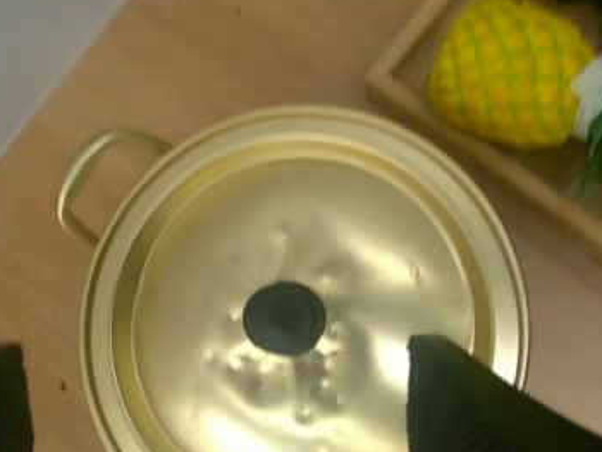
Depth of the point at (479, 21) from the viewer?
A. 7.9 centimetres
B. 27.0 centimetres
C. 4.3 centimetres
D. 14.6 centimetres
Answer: B
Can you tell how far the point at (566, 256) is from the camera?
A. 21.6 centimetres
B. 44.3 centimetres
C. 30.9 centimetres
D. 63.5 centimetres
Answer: C
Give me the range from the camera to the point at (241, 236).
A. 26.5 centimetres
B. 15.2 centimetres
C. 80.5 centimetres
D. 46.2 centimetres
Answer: A
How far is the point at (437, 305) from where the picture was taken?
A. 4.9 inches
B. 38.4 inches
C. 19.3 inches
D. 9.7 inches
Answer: D
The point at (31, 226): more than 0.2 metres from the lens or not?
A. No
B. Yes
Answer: B
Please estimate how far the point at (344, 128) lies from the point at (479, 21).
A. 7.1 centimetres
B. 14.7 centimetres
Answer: A
